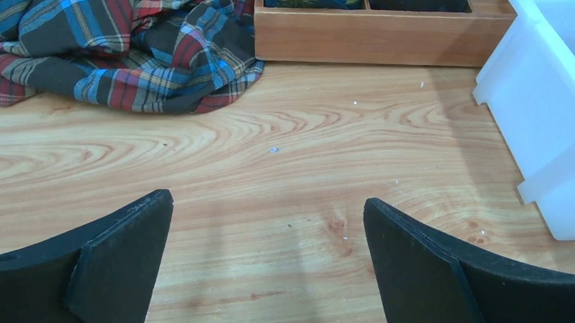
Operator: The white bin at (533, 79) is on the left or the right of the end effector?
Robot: Right
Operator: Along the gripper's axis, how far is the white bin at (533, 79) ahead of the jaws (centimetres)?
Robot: Around 10.6cm
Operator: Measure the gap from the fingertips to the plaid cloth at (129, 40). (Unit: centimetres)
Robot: Around 21.5cm
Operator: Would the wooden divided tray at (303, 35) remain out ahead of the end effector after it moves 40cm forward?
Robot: No
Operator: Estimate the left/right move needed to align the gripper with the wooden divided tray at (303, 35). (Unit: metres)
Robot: Right: 0.025m
